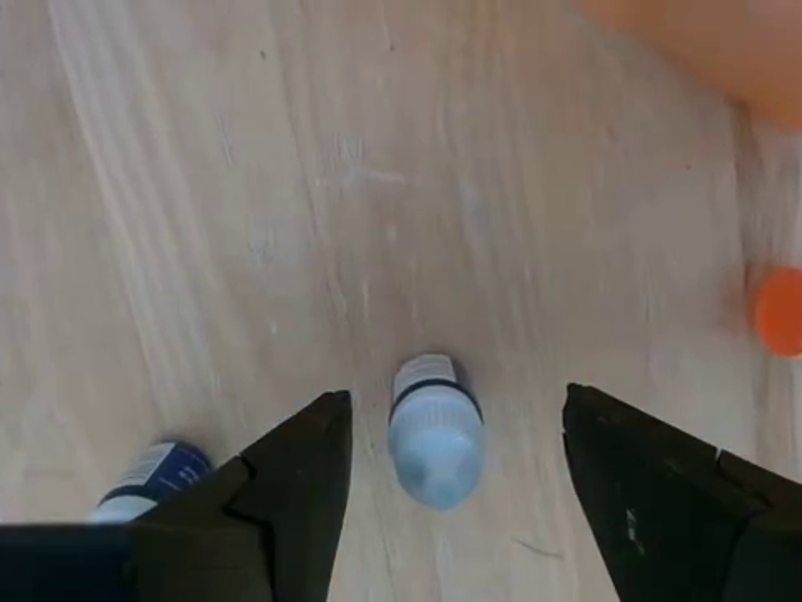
> Rotate this picture by 180°. Which side is the pale blue bottle at column 435, row 430 on relative to the dark-blue-topped bottle at column 152, row 474, right or left?
Left.
> In the camera's image, would moving the dark-blue-topped bottle at column 152, row 474 straight to the right head it toward the pale blue bottle at column 435, row 430?
Yes.
